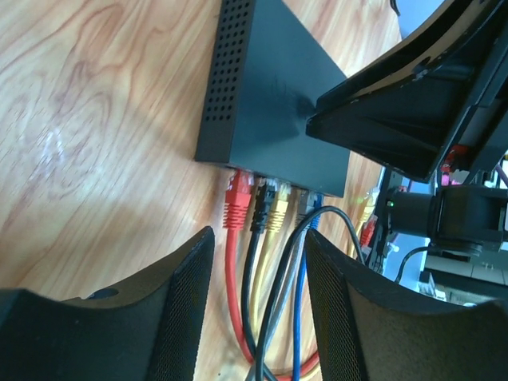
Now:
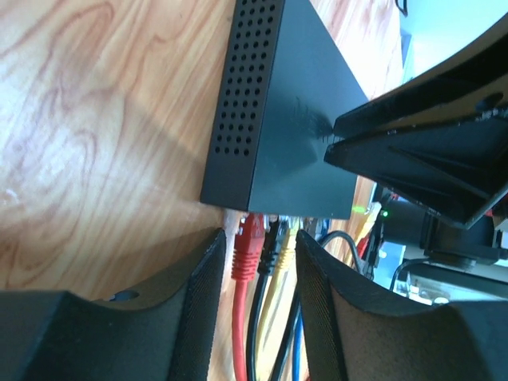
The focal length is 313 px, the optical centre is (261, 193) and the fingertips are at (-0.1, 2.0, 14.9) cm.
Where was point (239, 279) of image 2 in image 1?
[229, 228]
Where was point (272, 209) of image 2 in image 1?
[255, 167]
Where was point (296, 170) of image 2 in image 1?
[277, 138]
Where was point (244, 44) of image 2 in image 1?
[227, 35]
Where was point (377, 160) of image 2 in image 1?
[349, 130]
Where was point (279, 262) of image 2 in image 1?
[270, 223]
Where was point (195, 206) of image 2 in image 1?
[190, 164]
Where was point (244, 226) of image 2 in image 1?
[232, 183]
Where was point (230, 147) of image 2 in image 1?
[216, 115]
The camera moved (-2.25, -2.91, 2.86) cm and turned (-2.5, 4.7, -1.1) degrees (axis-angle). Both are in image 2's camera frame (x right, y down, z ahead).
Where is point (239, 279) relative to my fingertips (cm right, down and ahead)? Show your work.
Same point in image 1: (229, 228)
Lens distortion: small
Corrected for the turn = (229, 228) rotated by (2.5, -4.7, 1.1) degrees = (202, 214)
Parallax in y = 214 − 279 = -65 px
Pixels from centre = 214 − 193 = 21 px
Depth = (focal length × move down − pixels from centre × move ahead) / parallax = (313 × (-2.91) − 21 × 2.86) / (-65) = (-910.83 − 60.06) / (-65) = -970.89 / (-65) = 14.9 cm
Right of the camera = (x − centre x) × depth / focal length = (239 − 261) × 14.9 / 313 = -1.0 cm
Down from the camera = (y − centre y) × depth / focal length = (279 − 193) × 14.9 / 313 = 4.1 cm
From the fingertips = (right, down, depth) − fingertips = (-1.0, 4.1, 14.9) − (-0.1, 2.0, 14.9) = (-0.9, 2.1, 0.0) cm
Is that point where the fingertips would close? maybe
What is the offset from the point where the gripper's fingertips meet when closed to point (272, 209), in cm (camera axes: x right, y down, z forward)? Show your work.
Same point in image 1: (255, 167)
Lens distortion: small
Corrected for the turn = (255, 167) rotated by (2.5, -4.7, 1.1) degrees = (230, 153)
Parallax in y = 153 − 209 = -56 px
Pixels from centre = 153 − 193 = -40 px
Depth = (focal length × move down − pixels from centre × move ahead) / parallax = (313 × (-2.91) − (-40) × 2.86) / (-56) = (-910.83 − (-114.4)) / (-56) = -796.43 / (-56) = 14.2 cm
Right of the camera = (x − centre x) × depth / focal length = (272 − 261) × 14.2 / 313 = 0.5 cm
Down from the camera = (y − centre y) × depth / focal length = (209 − 193) × 14.2 / 313 = 0.7 cm
From the fingertips = (right, down, depth) − fingertips = (0.5, 0.7, 14.2) − (-0.1, 2.0, 14.9) = (0.6, -1.3, -0.7) cm
Is that point where the fingertips would close? maybe
